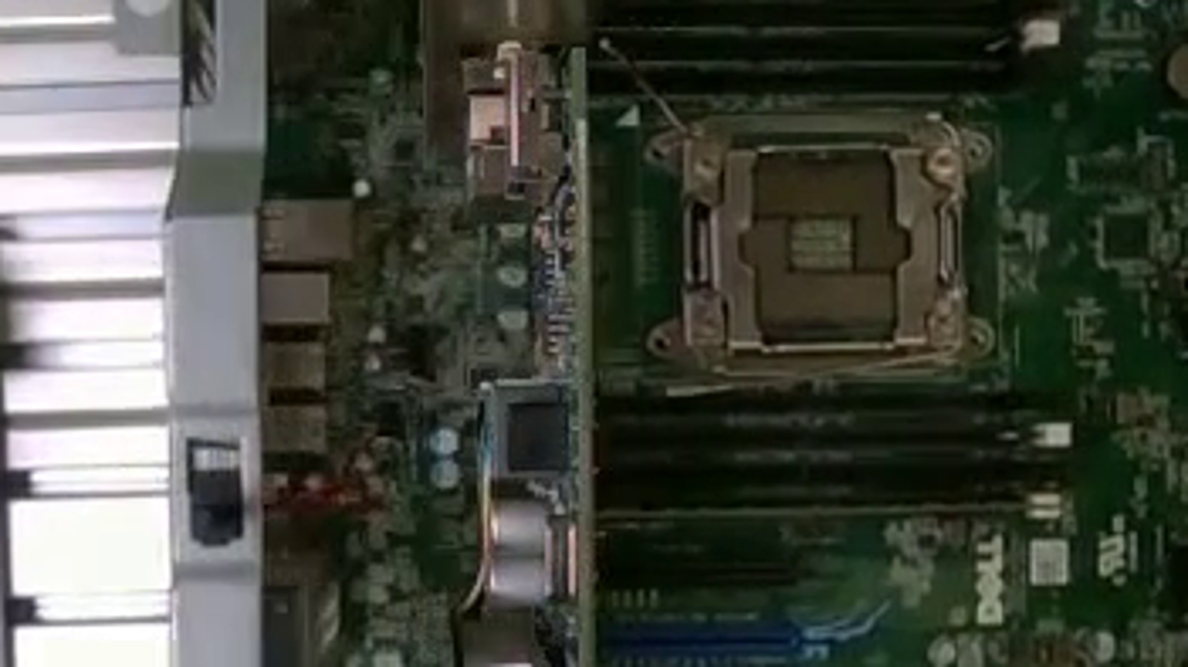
Would the CPU socket at (824,221) make it through a 0.12 metres-wide passage? Format: JSON
Answer:
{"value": true}
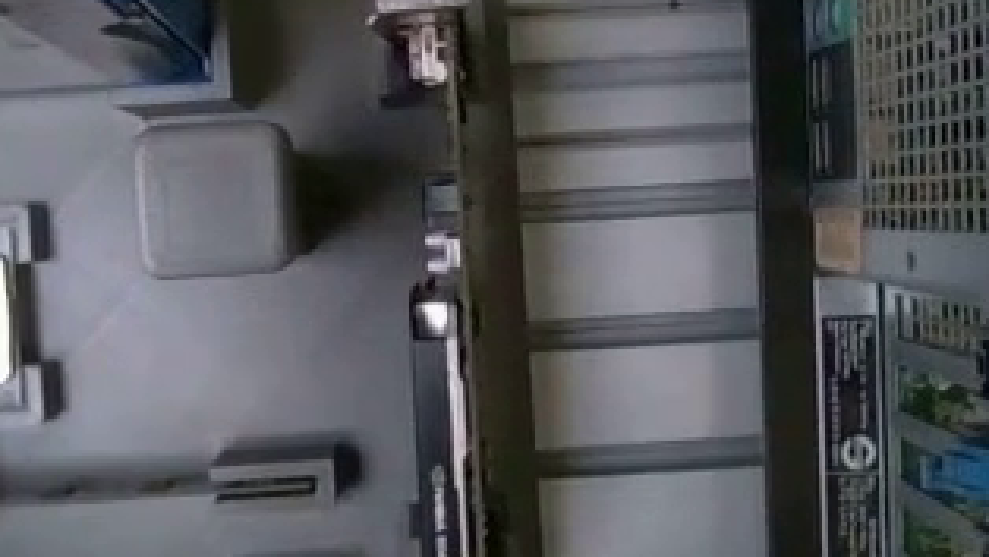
Would the grey block at (215,177) make it through a 0.01 metres-wide passage? Format: JSON
Answer:
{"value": false}
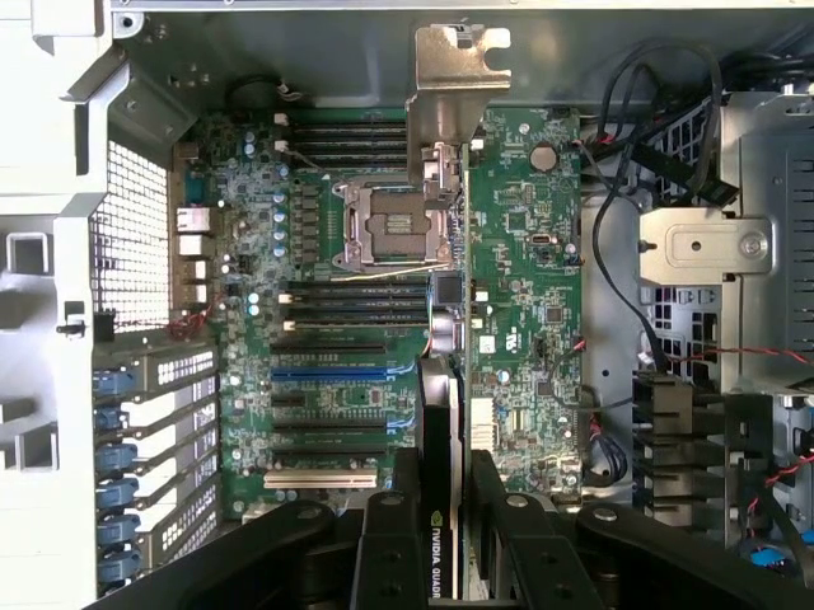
Would the silver bracket at (693,247) make it through a 0.022 metres-wide passage? Format: JSON
Answer:
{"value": false}
